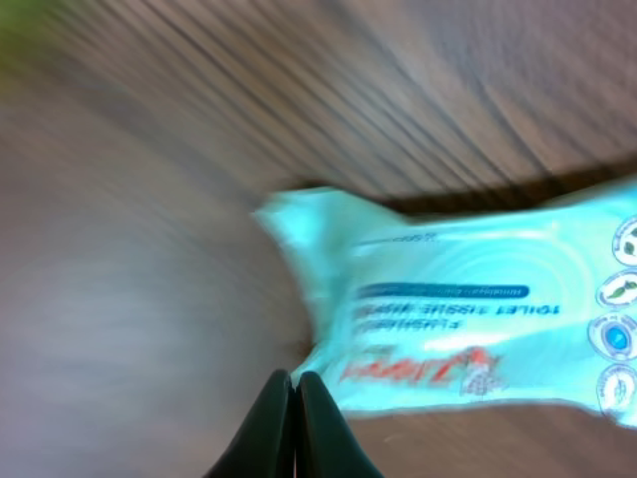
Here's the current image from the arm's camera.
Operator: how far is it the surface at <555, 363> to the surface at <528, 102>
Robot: roughly 8.1 centimeters
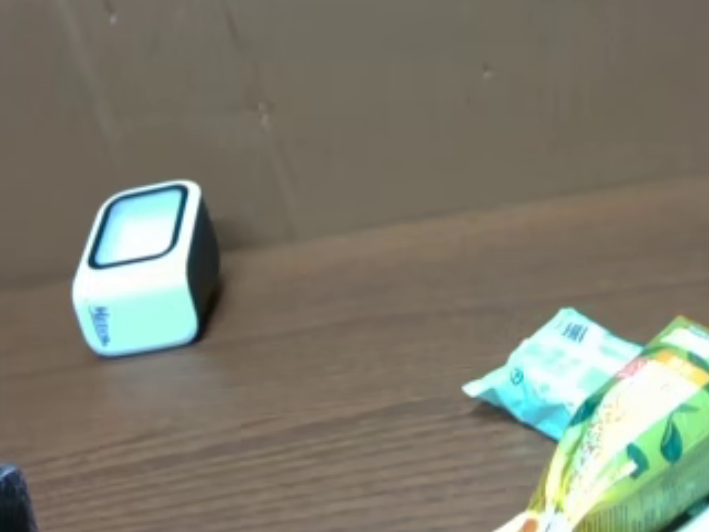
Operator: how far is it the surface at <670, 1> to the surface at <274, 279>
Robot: roughly 38.6 centimeters
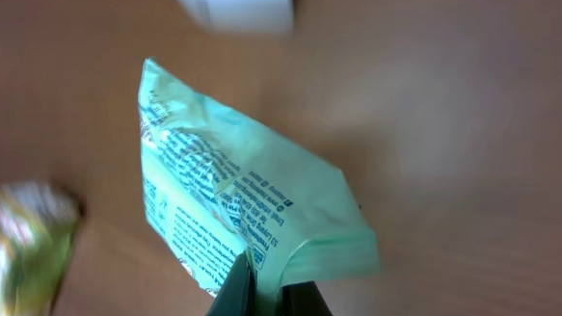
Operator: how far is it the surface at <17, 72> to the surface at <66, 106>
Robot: roughly 8.0 centimeters
